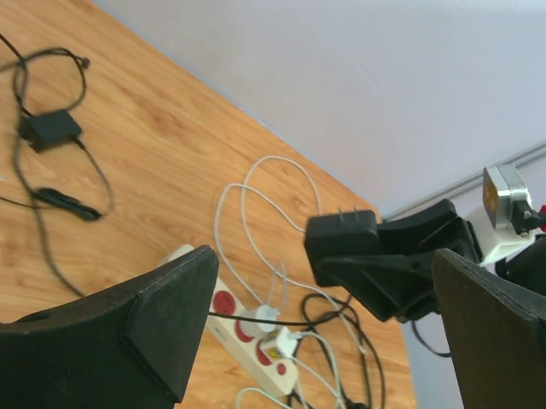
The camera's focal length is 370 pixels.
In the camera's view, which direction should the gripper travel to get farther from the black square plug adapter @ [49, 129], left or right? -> Right
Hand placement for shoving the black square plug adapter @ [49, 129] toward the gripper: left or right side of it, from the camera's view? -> Left
